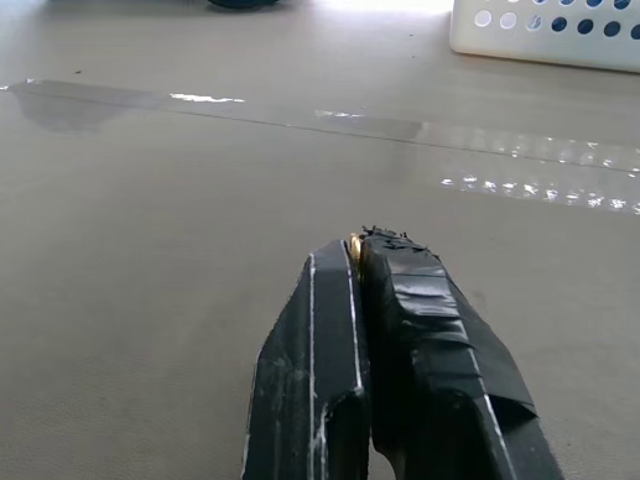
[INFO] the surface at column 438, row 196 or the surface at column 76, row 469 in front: the surface at column 76, row 469
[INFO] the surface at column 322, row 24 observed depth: 14 in
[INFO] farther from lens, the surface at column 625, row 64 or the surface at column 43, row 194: the surface at column 625, row 64
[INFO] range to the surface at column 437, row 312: 3 in
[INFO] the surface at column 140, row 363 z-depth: 4 in
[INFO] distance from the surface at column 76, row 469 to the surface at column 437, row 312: 3 in
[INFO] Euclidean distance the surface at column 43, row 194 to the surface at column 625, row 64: 12 in
